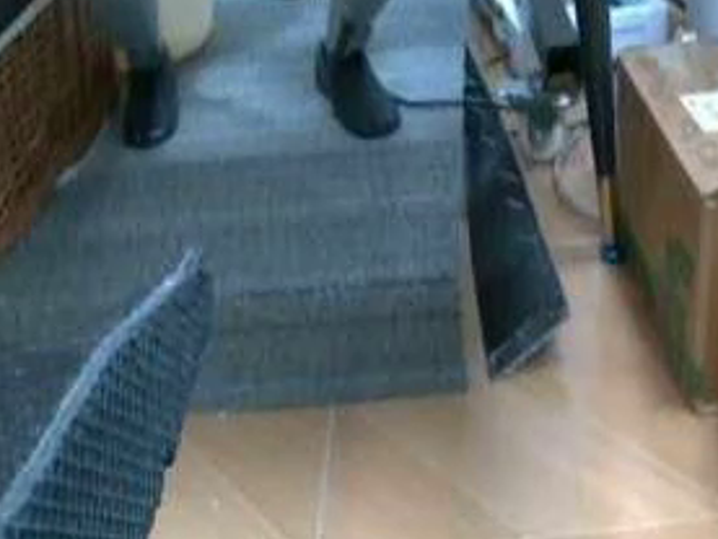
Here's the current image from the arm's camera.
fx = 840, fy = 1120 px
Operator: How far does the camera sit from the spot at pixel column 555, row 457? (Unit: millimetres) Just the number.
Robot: 854
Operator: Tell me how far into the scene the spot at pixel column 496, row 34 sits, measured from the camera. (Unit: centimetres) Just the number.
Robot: 159.5
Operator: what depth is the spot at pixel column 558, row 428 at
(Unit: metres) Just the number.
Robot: 0.881
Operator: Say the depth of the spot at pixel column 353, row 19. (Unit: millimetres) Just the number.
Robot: 1095
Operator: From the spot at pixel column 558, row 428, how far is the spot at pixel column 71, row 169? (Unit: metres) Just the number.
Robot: 0.714
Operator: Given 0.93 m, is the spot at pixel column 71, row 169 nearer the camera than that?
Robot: no
